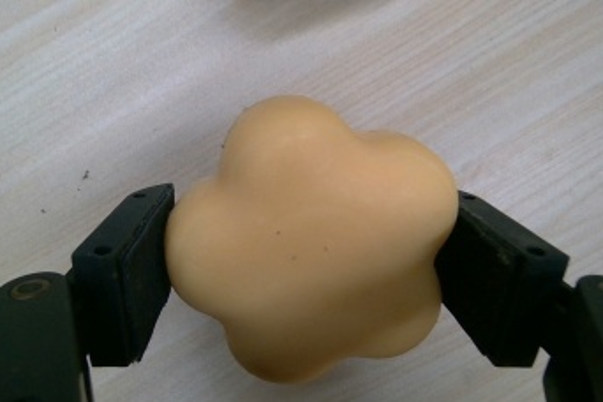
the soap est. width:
6.4 centimetres
